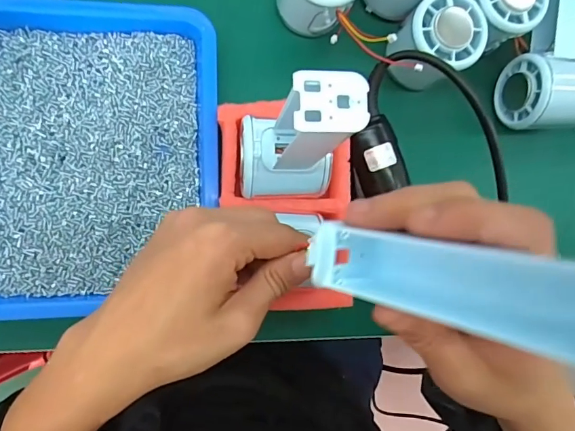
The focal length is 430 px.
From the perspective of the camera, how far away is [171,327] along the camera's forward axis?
19.1 centimetres

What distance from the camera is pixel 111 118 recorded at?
310 mm

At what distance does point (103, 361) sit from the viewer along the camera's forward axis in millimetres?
192

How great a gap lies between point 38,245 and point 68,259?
2.3 cm

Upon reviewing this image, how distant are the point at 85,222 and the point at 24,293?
6.3 cm

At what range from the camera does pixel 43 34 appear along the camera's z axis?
30.2 centimetres

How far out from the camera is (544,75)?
12.90 inches

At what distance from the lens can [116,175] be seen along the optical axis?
30.7 cm

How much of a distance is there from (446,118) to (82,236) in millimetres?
310

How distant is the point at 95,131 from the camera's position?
1.008 ft

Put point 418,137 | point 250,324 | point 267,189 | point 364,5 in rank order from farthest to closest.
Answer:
1. point 418,137
2. point 364,5
3. point 267,189
4. point 250,324

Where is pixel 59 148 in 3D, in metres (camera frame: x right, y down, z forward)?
(-0.163, -0.048, 0.300)

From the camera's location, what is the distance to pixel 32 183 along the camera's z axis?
0.961ft

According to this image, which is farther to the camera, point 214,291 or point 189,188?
point 189,188

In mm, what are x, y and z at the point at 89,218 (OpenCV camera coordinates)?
(-141, 2, 300)

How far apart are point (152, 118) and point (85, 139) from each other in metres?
0.05

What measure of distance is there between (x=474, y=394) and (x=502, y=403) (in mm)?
14

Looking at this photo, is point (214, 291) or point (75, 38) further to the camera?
point (75, 38)

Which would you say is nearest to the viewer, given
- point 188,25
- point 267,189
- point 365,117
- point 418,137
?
point 365,117

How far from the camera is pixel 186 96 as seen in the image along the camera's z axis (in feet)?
1.05

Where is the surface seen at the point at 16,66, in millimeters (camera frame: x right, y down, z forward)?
(-193, -107, 298)

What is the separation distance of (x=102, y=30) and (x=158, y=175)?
4.49 inches

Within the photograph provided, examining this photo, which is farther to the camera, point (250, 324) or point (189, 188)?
point (189, 188)
